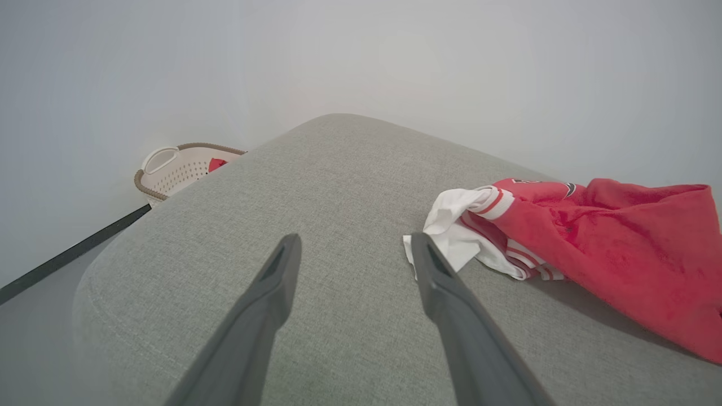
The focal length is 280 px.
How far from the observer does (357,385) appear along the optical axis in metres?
0.19

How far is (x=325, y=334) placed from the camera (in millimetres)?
208

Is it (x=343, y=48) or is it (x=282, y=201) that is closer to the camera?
(x=282, y=201)

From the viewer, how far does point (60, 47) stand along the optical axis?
0.40m

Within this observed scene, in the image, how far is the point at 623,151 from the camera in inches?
22.68

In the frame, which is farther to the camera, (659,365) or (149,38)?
(149,38)

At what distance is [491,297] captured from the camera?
0.23 m

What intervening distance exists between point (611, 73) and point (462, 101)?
0.918 feet

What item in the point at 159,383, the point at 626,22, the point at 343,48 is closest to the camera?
the point at 159,383

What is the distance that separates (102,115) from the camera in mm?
496

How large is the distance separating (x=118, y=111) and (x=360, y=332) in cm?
62.8

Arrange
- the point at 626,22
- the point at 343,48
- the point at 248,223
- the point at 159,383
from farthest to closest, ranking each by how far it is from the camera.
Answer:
the point at 343,48
the point at 626,22
the point at 248,223
the point at 159,383

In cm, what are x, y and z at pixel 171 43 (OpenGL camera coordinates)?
(-40.5, 32.6, -57.8)

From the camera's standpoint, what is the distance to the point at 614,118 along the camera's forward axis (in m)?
0.55

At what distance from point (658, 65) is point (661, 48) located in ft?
0.10

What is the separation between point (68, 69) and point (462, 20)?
0.70 metres

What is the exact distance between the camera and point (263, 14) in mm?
672

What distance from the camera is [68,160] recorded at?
46.1 centimetres

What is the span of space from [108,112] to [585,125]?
0.96 metres

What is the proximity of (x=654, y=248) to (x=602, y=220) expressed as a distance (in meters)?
0.04

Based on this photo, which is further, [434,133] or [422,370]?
[434,133]

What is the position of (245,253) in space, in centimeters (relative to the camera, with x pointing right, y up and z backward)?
(-10.2, -5.2, -24.5)

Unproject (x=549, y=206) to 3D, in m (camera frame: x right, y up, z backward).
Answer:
(0.165, -0.010, -0.236)
